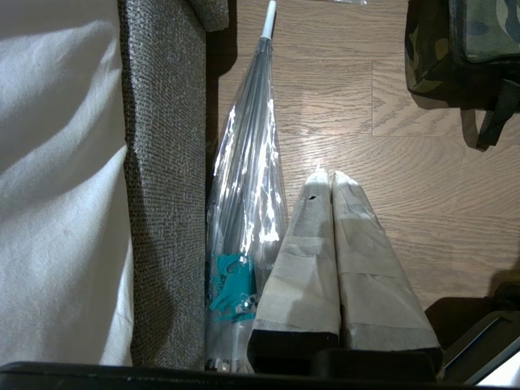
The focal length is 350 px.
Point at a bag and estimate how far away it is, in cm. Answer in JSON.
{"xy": [501, 53], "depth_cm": 41.8}
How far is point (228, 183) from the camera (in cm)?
54.0
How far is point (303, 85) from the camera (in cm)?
60.0
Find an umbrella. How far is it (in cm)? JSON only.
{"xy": [246, 210], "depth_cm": 52.8}
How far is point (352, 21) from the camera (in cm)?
60.1
